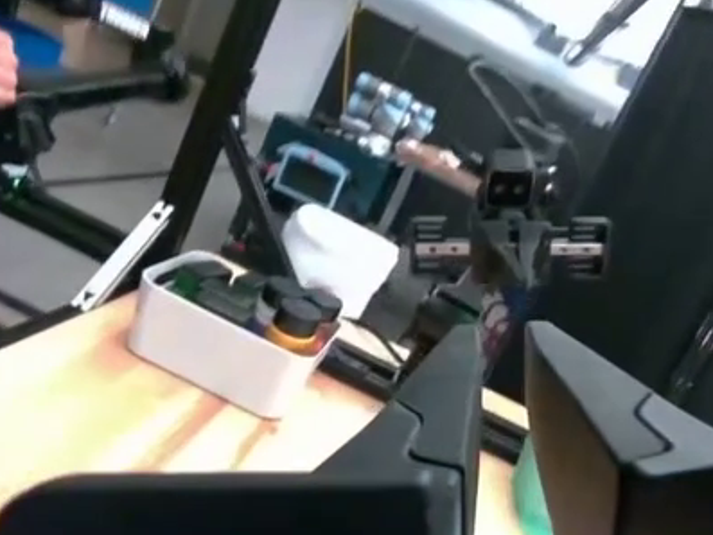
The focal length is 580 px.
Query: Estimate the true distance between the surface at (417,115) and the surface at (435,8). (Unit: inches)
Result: 73.4 in
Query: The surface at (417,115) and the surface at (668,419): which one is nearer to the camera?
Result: the surface at (668,419)
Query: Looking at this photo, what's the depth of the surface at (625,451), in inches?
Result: 2.3 in
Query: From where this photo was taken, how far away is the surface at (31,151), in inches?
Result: 31.2 in
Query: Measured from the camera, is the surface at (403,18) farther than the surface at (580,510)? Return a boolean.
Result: true
